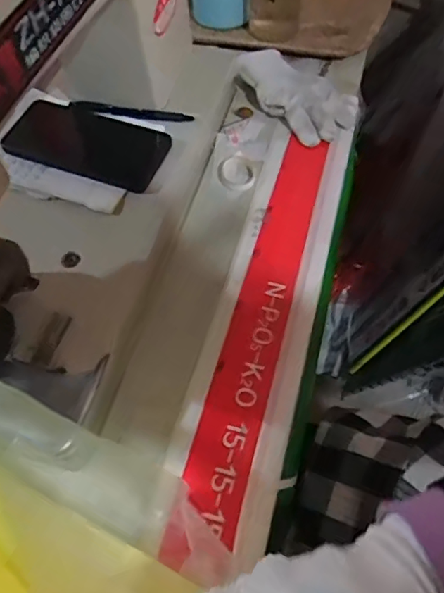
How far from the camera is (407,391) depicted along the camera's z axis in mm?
1203

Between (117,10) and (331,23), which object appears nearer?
(117,10)

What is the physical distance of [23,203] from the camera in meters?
0.487

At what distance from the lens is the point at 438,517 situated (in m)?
0.302

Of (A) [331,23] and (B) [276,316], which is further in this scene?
(A) [331,23]

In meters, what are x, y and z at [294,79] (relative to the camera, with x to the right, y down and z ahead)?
(0.090, -0.273, 0.653)

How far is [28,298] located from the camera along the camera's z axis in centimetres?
44.6

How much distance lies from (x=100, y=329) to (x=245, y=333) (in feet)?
0.440

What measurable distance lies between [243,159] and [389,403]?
0.818m

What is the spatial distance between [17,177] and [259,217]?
252mm

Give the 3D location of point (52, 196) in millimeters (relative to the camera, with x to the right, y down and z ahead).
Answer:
(-166, -98, 504)

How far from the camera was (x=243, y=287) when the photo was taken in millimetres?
514

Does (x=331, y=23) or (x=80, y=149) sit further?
(x=331, y=23)

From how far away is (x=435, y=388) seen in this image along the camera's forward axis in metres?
1.202

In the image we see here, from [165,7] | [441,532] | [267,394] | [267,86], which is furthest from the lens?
[267,86]

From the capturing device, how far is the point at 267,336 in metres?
0.485

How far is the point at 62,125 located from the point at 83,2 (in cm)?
18.9

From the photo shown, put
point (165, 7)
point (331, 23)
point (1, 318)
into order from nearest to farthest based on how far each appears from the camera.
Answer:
point (1, 318) < point (165, 7) < point (331, 23)

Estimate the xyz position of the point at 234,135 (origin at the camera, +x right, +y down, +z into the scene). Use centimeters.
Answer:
(1.5, -19.3, 62.4)

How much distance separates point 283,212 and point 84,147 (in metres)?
0.221

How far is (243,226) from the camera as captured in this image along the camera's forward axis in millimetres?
553

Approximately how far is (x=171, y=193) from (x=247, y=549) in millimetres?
322

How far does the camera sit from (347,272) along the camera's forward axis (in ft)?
4.491
